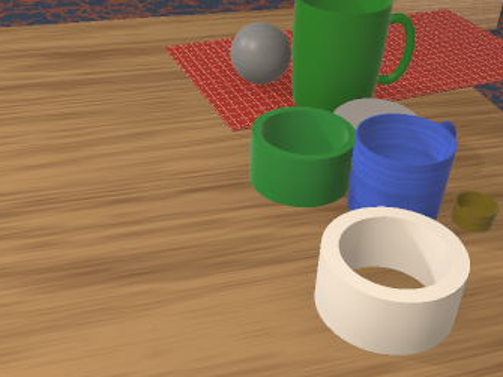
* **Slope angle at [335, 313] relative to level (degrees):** 90
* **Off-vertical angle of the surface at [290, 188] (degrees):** 0
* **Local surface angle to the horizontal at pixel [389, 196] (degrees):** 89
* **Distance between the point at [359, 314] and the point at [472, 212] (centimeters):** 19.4
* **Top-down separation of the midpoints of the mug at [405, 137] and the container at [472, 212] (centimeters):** 6.7
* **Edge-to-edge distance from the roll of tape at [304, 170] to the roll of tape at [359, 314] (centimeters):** 7.0
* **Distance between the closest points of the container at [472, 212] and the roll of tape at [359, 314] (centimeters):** 6.8
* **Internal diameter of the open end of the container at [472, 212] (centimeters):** 3.3
